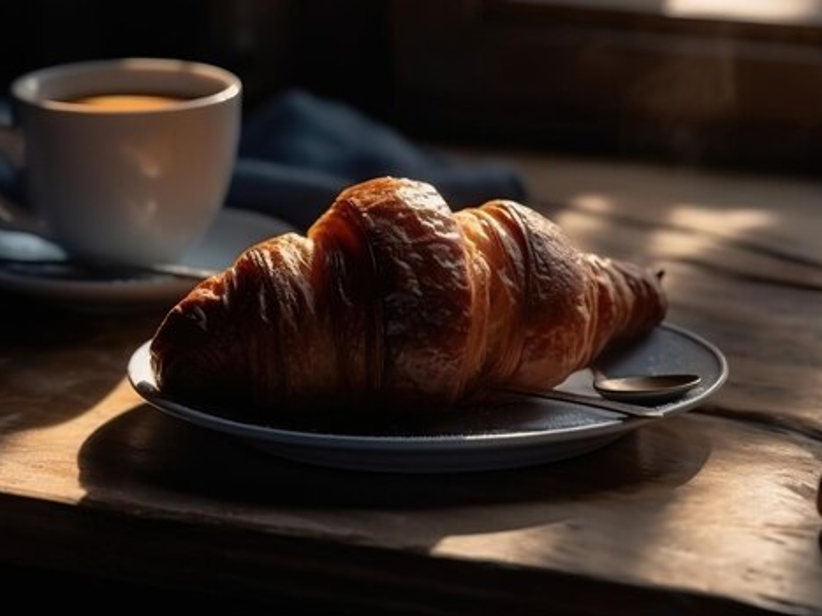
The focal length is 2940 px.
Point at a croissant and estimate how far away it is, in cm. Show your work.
Pixel: (400, 308)
Edge pixels: (154, 337), (657, 280)
Apparent size = sqrt((657 - 154)^2 + (337 - 280)^2) = 506 px
True size ≈ 15.3 cm
Depth = focal length * true size / apparent size = 2940 * 15.3 / 506 = 88.9 cm
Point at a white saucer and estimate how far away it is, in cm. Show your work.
Pixel: (470, 425)
Edge pixels: (138, 393), (724, 382)
Apparent size = sqrt((724 - 138)^2 + (393 - 382)^2) = 586 px
True size ≈ 17.6 cm
Depth = focal length * true size / apparent size = 2940 * 17.6 / 586 = 88.3 cm
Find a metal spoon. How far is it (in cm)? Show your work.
Pixel: (645, 386)
Edge pixels: (594, 388), (699, 384)
Apparent size = sqrt((699 - 594)^2 + (388 - 384)^2) = 105 px
True size ≈ 3.3 cm
Depth = focal length * true size / apparent size = 2940 * 3.3 / 105 = 92.4 cm
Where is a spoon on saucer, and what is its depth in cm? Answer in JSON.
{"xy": [34, 259], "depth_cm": 106.2}
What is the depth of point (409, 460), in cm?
87.6
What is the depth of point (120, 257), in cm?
105.3
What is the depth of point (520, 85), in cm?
130.1
